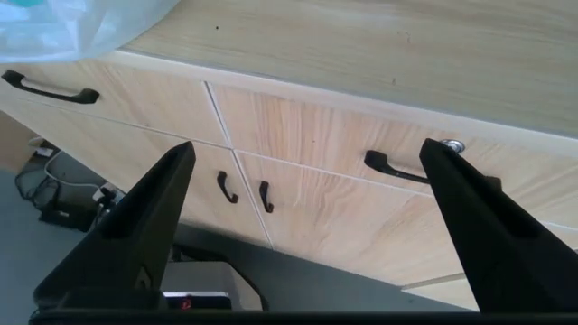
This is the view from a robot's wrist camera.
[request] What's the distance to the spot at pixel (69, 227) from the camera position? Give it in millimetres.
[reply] 1075mm
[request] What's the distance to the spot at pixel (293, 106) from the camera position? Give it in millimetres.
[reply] 250mm
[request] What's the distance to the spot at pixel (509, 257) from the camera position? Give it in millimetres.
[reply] 73mm
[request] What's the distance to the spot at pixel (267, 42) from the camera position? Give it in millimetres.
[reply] 251mm
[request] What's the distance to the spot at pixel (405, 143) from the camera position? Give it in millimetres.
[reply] 253mm
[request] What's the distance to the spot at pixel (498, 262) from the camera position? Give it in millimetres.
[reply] 77mm
